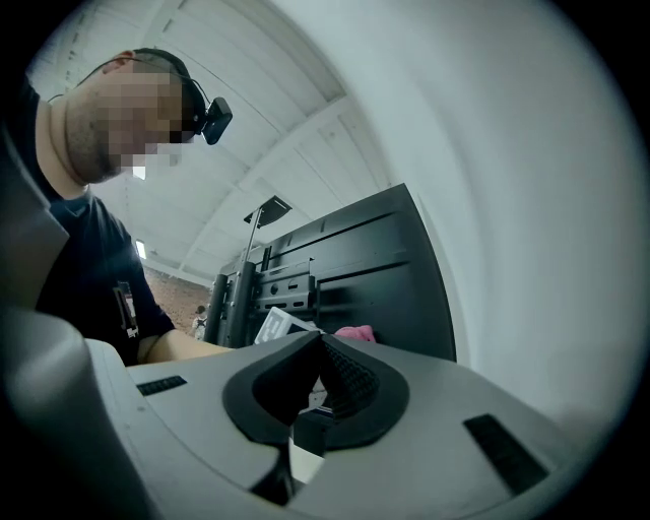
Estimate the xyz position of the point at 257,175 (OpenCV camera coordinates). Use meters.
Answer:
(-0.707, -0.894, 1.454)

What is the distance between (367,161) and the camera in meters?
1.478

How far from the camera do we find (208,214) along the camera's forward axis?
79.48 inches

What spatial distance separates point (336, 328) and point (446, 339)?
21.3cm

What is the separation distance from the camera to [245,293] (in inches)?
15.50

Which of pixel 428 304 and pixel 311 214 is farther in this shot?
pixel 311 214

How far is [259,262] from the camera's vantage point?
25.51 inches

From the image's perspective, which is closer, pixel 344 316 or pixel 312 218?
pixel 344 316

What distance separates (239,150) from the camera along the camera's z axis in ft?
4.192

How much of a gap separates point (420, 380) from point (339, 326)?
0.925 ft

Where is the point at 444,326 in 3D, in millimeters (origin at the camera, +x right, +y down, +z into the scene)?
(202, 114, 203)

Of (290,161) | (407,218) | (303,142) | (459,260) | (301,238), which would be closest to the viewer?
(459,260)

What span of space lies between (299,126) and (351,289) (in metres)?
1.472

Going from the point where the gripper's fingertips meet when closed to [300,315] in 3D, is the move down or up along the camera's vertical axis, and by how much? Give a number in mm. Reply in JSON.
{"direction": "down", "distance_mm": 70}

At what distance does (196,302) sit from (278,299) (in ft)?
15.924

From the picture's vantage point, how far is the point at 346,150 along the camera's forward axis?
1377 millimetres

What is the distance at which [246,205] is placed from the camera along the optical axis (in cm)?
196.8

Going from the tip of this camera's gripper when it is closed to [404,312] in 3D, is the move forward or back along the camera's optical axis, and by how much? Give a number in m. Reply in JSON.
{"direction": "forward", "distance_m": 0.147}

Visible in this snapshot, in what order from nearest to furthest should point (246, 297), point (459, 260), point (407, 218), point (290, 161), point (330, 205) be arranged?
point (459, 260), point (407, 218), point (246, 297), point (290, 161), point (330, 205)

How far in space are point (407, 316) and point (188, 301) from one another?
507.7 cm

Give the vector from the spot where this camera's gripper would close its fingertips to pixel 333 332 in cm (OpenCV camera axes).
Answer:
(3.0, 11.1, 21.0)

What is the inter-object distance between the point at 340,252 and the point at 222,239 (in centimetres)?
298.5

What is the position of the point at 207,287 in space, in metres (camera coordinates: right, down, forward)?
(-3.501, 0.903, 3.953)

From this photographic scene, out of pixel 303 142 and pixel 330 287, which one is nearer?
pixel 330 287

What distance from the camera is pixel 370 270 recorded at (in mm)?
334

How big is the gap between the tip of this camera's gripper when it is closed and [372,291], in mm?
231

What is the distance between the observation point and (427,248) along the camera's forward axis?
28.2cm
